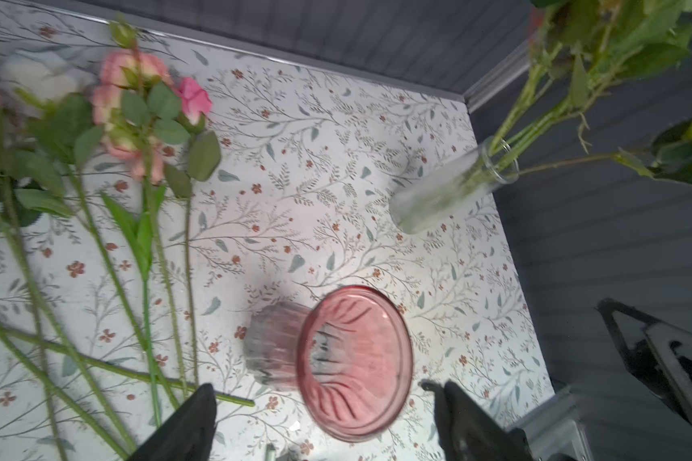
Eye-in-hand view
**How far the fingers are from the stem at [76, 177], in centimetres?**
39.5 cm

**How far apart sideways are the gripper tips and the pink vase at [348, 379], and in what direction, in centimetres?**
2.1 cm to the right

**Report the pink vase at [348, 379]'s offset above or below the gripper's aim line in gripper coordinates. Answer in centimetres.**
11.3 cm down

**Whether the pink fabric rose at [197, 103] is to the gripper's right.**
No

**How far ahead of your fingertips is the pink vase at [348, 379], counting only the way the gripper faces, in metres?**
0.096 m

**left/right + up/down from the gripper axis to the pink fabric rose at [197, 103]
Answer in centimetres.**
17.0 cm to the left, 8.0 cm up

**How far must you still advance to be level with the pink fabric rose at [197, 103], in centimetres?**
35.1 cm

